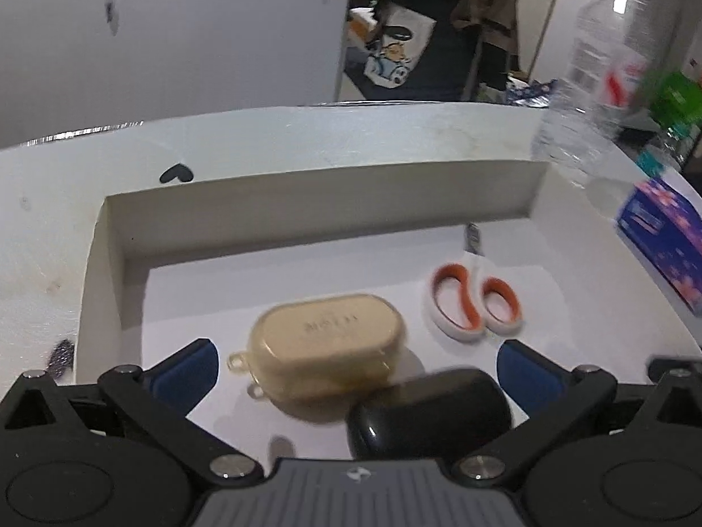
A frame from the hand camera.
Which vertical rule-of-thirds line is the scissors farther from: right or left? Left.
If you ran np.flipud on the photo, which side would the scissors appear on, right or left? Right.
